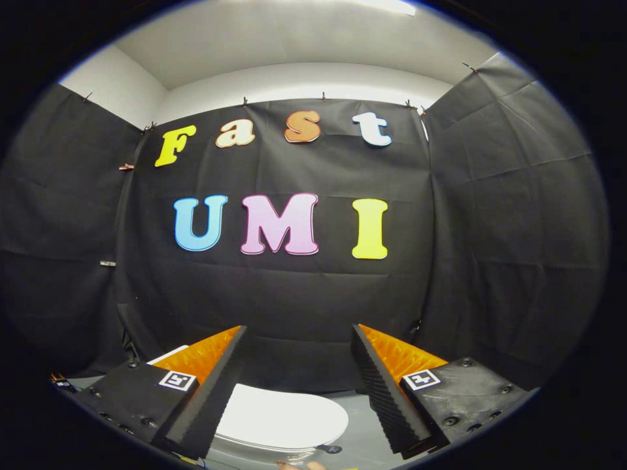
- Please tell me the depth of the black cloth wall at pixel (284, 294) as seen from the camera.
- Roughly 88.7 centimetres.
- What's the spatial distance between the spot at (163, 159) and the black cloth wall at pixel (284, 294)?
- Roughly 120.2 centimetres.
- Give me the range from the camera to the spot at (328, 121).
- Roughly 100.4 centimetres.
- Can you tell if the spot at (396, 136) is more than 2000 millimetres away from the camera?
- Nope.
